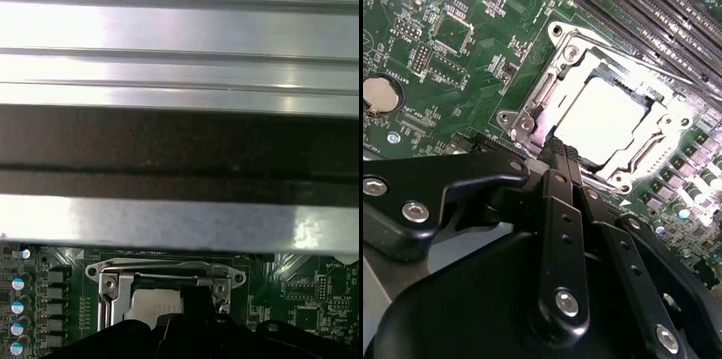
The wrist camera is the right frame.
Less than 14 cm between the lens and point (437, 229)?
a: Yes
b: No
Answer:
a
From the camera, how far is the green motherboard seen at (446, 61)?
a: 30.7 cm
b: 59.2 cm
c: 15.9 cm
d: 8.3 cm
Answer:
c
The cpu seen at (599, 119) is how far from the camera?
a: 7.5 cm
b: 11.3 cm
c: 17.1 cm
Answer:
c
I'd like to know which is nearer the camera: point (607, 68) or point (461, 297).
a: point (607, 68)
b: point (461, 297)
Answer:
b
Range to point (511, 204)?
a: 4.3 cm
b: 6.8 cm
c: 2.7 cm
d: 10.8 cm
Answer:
d
